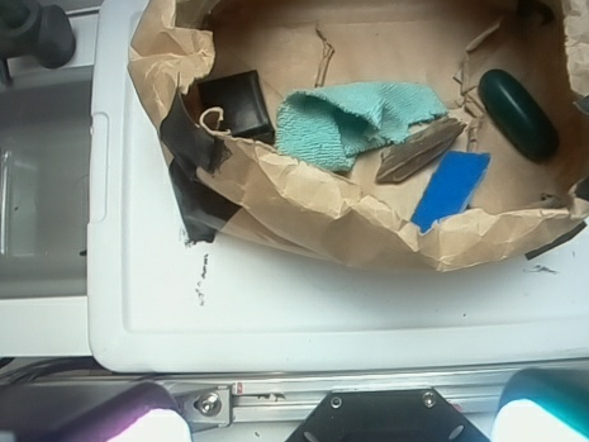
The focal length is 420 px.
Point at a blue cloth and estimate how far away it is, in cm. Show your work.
Pixel: (352, 115)
Edges: (354, 83), (364, 153)
Size in pixels = √((364 − 354)² + (153 − 83)²) = 71 px
Actual size ≈ 4.5 cm
Distance from the camera = focal length × actual size ÷ size in pixels = 420 × 4.5 ÷ 71 = 26.6 cm
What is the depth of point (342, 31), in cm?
30.1
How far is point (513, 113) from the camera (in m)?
0.277
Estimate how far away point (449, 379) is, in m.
0.283
